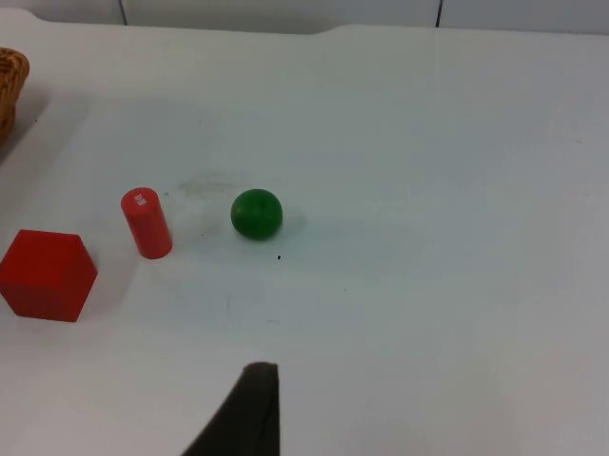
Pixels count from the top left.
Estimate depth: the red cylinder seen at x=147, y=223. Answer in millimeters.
About 461 millimeters
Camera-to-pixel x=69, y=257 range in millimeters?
About 437 millimeters
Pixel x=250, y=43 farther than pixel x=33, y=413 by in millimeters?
About 303 millimeters
